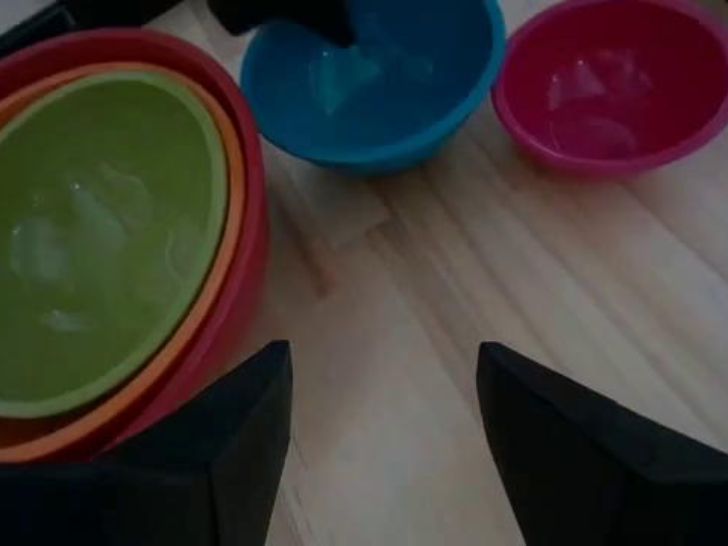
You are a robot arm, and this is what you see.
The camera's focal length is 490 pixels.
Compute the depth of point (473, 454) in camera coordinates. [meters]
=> about 0.248 meters
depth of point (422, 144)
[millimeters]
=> about 252 millimeters
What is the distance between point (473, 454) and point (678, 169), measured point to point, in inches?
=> about 7.7 inches
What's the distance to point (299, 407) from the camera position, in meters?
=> about 0.274 meters
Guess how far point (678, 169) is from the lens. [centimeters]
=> about 28.6 centimeters
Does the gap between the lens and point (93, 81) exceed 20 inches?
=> no
